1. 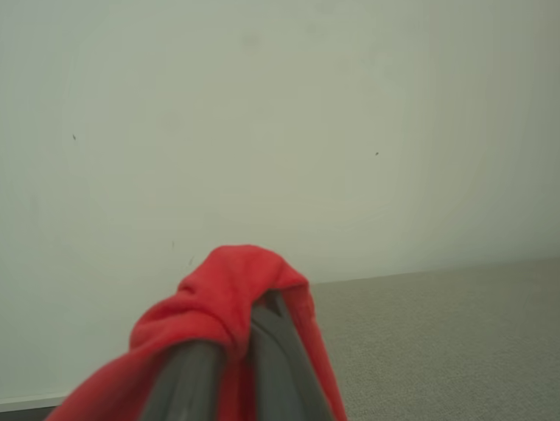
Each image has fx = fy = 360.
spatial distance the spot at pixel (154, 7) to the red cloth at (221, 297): 632 millimetres
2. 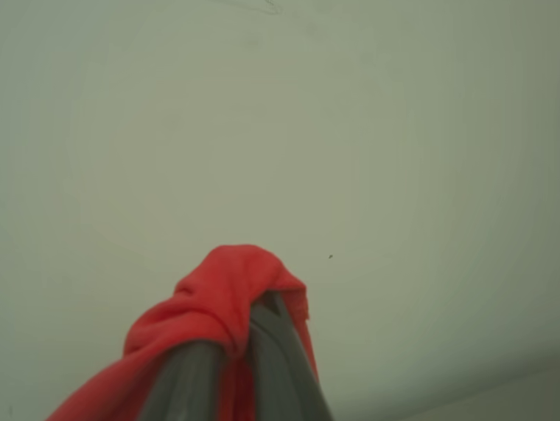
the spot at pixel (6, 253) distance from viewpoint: 331 millimetres
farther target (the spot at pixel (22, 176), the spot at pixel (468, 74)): the spot at pixel (468, 74)
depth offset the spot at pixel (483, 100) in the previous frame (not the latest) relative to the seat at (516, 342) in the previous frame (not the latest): 292 millimetres
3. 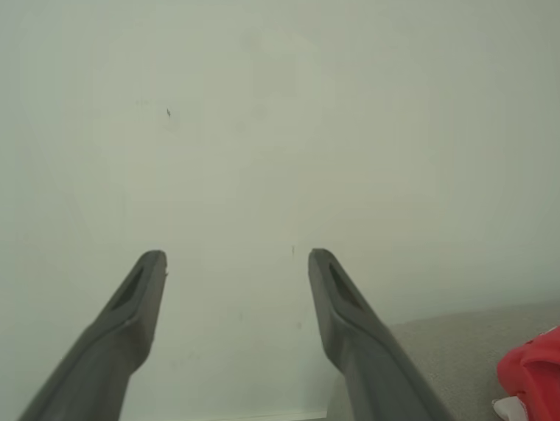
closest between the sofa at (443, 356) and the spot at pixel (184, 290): the sofa at (443, 356)
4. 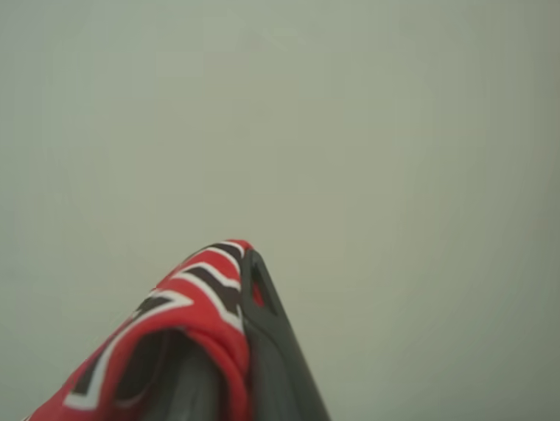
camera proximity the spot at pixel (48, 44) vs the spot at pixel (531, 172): the spot at pixel (48, 44)
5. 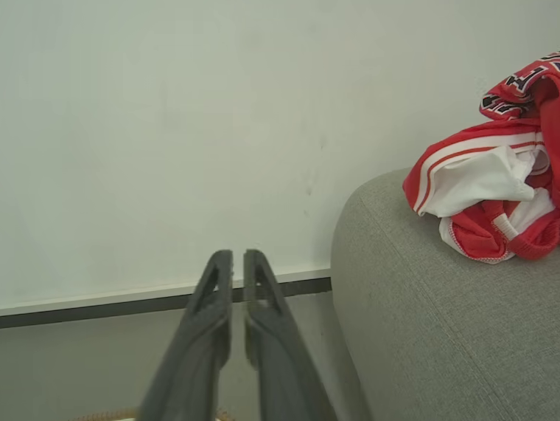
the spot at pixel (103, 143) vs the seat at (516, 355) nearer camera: the seat at (516, 355)
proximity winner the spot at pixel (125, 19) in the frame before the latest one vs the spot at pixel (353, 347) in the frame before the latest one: the spot at pixel (125, 19) in the frame before the latest one
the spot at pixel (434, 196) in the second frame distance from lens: 498 millimetres
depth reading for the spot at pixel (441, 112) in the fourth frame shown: 633 millimetres
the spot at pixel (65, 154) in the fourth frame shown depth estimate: 507 millimetres
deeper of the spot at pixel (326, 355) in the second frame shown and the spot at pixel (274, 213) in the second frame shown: the spot at pixel (326, 355) in the second frame shown
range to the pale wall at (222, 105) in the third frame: 459 millimetres
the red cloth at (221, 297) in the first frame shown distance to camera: 78 millimetres
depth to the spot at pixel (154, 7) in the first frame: 579 millimetres
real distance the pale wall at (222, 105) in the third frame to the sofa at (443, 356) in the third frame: 376 millimetres
